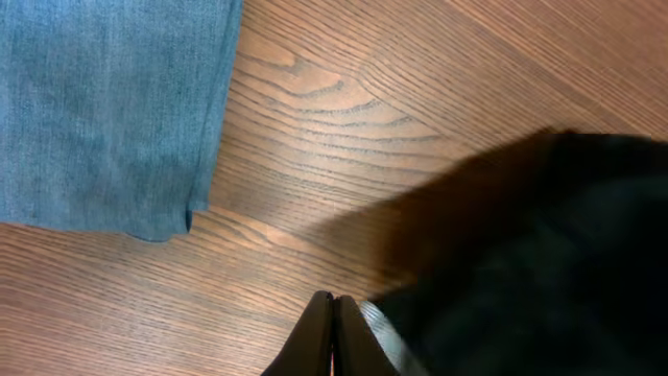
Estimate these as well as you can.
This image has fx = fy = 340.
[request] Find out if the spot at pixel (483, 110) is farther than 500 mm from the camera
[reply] nope
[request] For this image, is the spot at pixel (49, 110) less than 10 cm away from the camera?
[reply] nope
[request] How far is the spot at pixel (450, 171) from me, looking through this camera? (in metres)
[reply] 0.291 m.
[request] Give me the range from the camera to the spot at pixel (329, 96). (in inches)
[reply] 10.0 in or so.
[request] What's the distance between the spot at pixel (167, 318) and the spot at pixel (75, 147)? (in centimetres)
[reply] It comes to 13.8 cm.
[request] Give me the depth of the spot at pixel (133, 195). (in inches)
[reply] I'd say 9.0 in.
